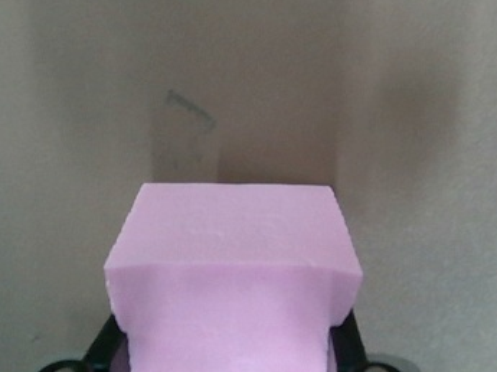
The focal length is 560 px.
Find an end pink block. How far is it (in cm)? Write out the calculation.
Position in the image: (231, 280)
Edges: (123, 327), (328, 330)
Span in the image = sqrt((328 - 123)^2 + (330 - 327)^2) = 205 px
Physical span: about 5.1 cm
Depth = focal length * physical span / span in the image = 560 * 5.1 / 205 = 13.9 cm
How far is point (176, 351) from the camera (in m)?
0.138
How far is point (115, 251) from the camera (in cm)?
13.7
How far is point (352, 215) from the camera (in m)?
0.191
